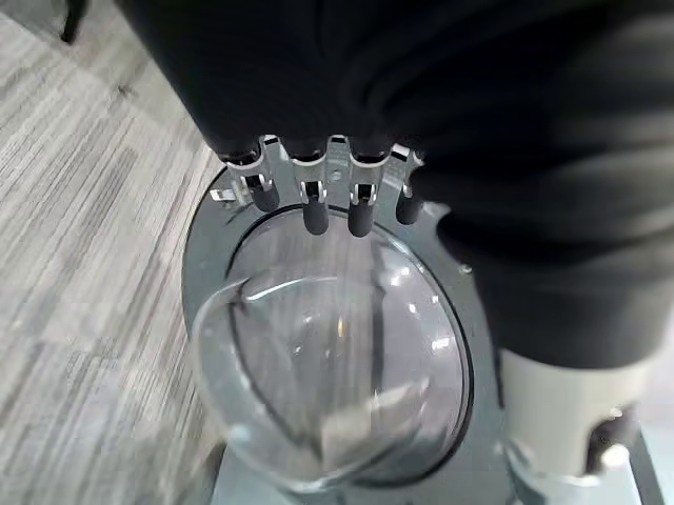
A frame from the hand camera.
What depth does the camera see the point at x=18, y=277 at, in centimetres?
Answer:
The point at x=18, y=277 has a depth from the camera of 47.6 centimetres.
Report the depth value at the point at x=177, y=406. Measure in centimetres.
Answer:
The distance between the lens and the point at x=177, y=406 is 60.4 centimetres.
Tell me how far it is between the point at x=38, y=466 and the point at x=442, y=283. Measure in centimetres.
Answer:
The estimated distance from the point at x=442, y=283 to the point at x=38, y=466 is 57.9 centimetres.
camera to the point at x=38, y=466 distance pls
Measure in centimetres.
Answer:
The z-distance from the camera to the point at x=38, y=466 is 43.6 centimetres.
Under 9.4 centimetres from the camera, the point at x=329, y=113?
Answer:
Yes
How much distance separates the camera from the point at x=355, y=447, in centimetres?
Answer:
The point at x=355, y=447 lies at roughly 32.8 centimetres from the camera.
